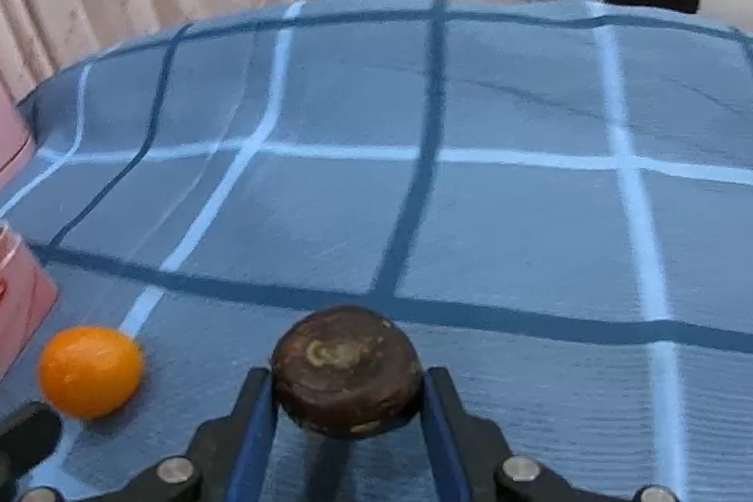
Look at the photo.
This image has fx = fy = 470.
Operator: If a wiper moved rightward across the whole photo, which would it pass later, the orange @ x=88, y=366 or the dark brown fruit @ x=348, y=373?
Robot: The dark brown fruit
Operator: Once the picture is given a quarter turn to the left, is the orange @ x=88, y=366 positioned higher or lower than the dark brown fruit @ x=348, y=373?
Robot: Lower
